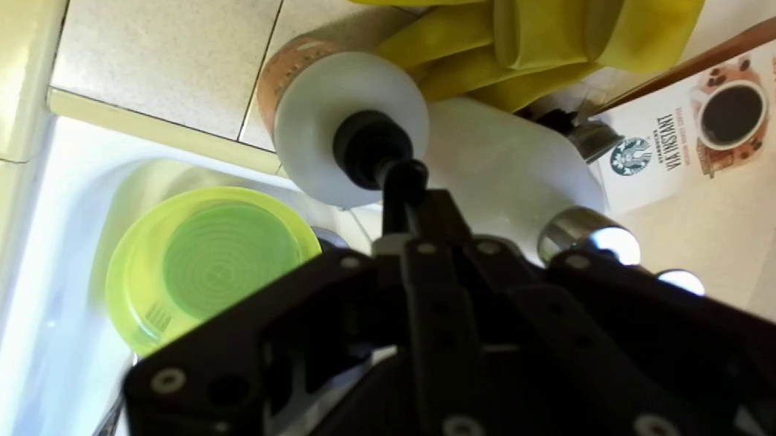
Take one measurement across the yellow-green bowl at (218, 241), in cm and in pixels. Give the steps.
Actual size: about 17.0 cm
Edge pixels: (107, 307), (282, 203)
Apparent size = sqrt((282 - 107)^2 + (307 - 203)^2) = 204 px
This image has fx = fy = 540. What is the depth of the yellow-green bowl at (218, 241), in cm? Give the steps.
Distance from the camera = focal length * actual size / apparent size = 540 * 17.0 / 204 = 45.0 cm
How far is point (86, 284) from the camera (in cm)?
45.5
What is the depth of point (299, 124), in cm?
21.2
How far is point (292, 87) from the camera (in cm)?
21.6
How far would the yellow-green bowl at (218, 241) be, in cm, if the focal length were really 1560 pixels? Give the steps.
Distance from the camera = focal length * actual size / apparent size = 1560 * 17.0 / 204 = 130.0 cm
